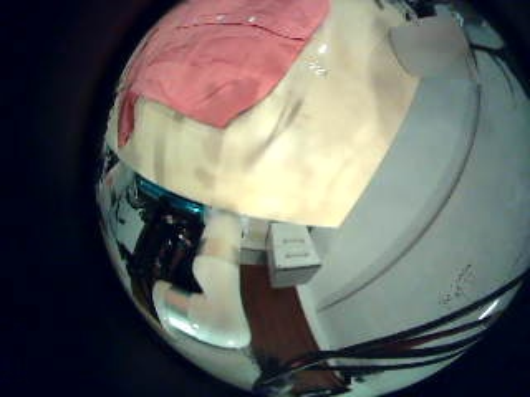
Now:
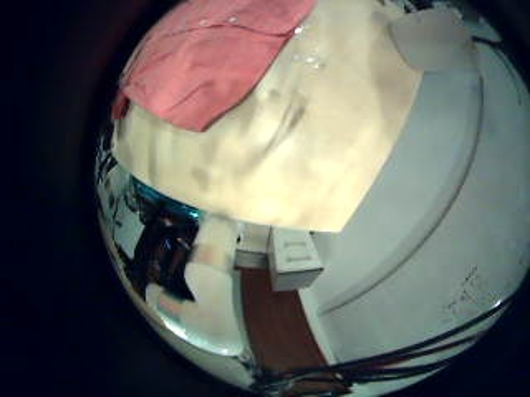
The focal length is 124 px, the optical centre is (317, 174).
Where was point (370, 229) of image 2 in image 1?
[367, 226]
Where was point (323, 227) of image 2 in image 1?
[323, 222]
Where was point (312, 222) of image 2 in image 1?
[312, 218]
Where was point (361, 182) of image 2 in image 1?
[359, 180]
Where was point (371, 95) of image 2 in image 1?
[370, 98]
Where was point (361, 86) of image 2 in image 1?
[361, 91]
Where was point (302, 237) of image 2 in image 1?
[300, 234]
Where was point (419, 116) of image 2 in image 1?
[417, 117]
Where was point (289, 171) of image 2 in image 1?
[291, 169]
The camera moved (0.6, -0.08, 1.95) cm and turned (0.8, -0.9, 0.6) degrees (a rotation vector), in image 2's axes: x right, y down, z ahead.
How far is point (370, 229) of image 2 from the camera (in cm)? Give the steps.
Same point in image 1: (367, 226)
Lens distortion: small
With the camera's turn undone = (367, 226) rotated by (-0.8, 0.9, -0.6) degrees = (370, 228)
Disparity in y = 228 − 229 = -1 px, too small to triangulate
Depth ≈ 72.7 cm
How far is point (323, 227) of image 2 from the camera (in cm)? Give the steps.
Same point in image 1: (323, 222)
Lens distortion: small
With the camera's turn undone = (323, 222) rotated by (-0.8, 0.9, -0.6) degrees = (326, 224)
Disparity in x = 326 − 323 = 3 px, too small to triangulate
Depth ≈ 34.6 cm
